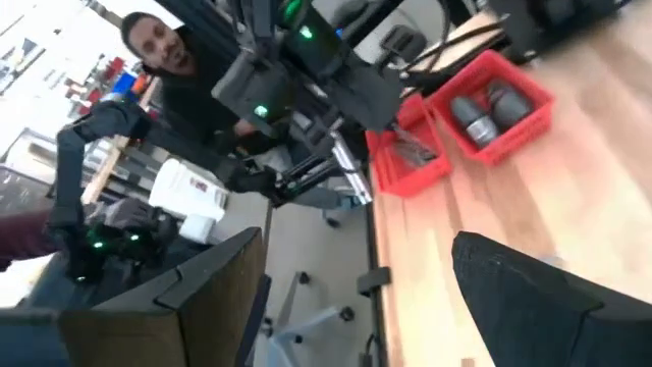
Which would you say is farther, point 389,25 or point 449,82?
point 389,25

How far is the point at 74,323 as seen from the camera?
3.7 cm

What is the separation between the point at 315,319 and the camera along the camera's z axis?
1586 millimetres

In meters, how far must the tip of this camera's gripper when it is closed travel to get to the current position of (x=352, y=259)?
1.606

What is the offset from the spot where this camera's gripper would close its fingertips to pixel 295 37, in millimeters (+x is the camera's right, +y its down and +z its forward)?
(-39, -159, 204)

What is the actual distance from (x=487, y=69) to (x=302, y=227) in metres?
1.728

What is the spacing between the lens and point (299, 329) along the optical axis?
1599mm

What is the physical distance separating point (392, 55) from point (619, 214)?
0.287 metres

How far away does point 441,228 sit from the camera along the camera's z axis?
467 mm

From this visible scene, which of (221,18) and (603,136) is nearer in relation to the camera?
(603,136)

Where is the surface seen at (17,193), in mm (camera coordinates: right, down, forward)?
(-3753, 97, 3983)

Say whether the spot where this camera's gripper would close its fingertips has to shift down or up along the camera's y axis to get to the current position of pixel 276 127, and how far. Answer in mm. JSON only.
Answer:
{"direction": "up", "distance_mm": 78}

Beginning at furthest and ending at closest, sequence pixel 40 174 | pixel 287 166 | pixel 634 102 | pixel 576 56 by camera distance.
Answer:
1. pixel 40 174
2. pixel 287 166
3. pixel 576 56
4. pixel 634 102

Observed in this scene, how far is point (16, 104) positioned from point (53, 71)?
22.12 inches

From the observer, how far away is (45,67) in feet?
13.199

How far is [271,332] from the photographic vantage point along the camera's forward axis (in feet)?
5.448

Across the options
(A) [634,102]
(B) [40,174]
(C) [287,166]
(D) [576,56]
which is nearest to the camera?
(A) [634,102]

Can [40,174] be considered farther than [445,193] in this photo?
Yes

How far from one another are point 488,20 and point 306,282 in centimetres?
156.4

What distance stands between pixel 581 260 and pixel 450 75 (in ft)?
1.025

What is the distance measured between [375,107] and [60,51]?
5278mm

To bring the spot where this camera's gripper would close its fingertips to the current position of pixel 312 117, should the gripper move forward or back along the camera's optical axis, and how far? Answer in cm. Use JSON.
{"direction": "forward", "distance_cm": 28.5}

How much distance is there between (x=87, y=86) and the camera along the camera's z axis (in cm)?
427.8

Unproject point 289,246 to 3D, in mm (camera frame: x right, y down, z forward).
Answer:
(-231, 389, 2110)

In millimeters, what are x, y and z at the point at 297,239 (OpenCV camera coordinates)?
(-177, 339, 2082)

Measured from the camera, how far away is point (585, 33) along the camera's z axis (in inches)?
17.50

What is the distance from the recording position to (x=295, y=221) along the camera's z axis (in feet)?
7.167
